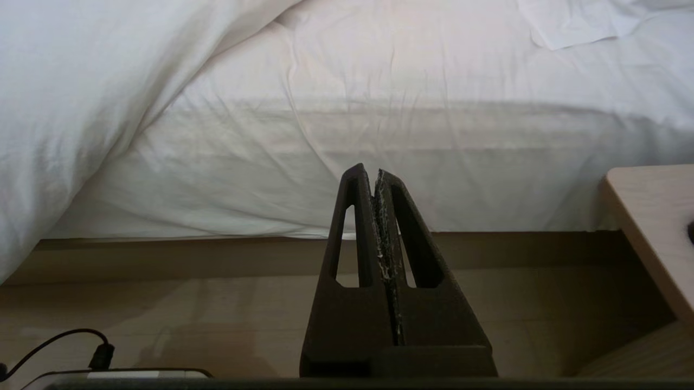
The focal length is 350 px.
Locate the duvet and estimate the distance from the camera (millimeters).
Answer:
(76,97), 349 millimeters

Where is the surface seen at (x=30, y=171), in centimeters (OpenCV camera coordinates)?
(-33.0, -2.7, 36.3)

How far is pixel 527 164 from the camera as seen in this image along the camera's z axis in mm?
435

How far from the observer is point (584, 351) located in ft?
2.412

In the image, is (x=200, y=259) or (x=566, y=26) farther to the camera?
(x=200, y=259)

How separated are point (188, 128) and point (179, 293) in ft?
1.845

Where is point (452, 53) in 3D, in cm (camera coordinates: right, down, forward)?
(12.0, -16.5, 40.1)

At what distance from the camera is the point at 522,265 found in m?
0.854

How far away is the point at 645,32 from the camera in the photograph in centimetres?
41.5

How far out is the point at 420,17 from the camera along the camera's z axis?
44.1cm

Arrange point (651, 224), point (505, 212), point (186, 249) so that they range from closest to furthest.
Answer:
point (651, 224) < point (505, 212) < point (186, 249)

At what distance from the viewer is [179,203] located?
1.572ft

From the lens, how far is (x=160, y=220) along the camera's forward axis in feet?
1.648

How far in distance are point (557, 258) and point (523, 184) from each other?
0.492 metres

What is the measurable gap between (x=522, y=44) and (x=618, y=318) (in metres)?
0.696

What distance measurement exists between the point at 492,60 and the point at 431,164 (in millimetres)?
136

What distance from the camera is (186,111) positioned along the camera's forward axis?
39.5 centimetres

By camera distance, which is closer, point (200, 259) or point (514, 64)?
point (514, 64)
